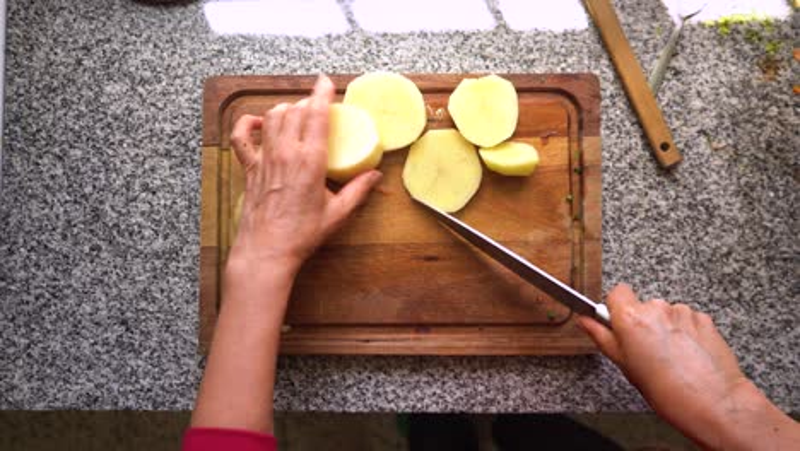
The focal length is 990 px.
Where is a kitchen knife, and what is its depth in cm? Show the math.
Location: (523, 269)
Edge pixels: (417, 200), (609, 322)
Size in the image = sqrt((609 - 417)^2 + (322 - 200)^2) = 227 px
Real size: about 19.8 cm
Distance from the camera = focal length * real size / size in the image = 990 * 19.8 / 227 = 86.4 cm
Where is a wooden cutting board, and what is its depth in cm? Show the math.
Location: (412, 248)
Edge pixels: (200, 238), (597, 231)
Size in the image = sqrt((597 - 200)^2 + (238 - 231)^2) = 397 px
Real size: about 36.2 cm
Distance from the camera = focal length * real size / size in the image = 990 * 36.2 / 397 = 90.3 cm
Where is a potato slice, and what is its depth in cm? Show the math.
Location: (443, 169)
Edge pixels: (431, 130), (455, 210)
Size in the image = sqrt((455 - 431)^2 + (210 - 130)^2) = 84 px
Real size: about 7.6 cm
Distance from the camera = focal length * real size / size in the image = 990 * 7.6 / 84 = 89.6 cm
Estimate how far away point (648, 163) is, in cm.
94.9
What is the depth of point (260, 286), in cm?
84.9
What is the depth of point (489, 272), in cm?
90.0
